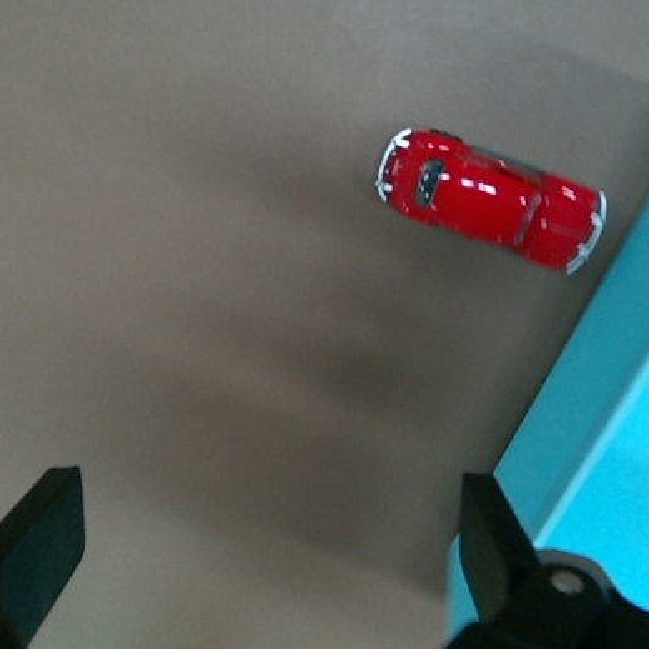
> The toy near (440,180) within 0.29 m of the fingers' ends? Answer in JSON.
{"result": true}
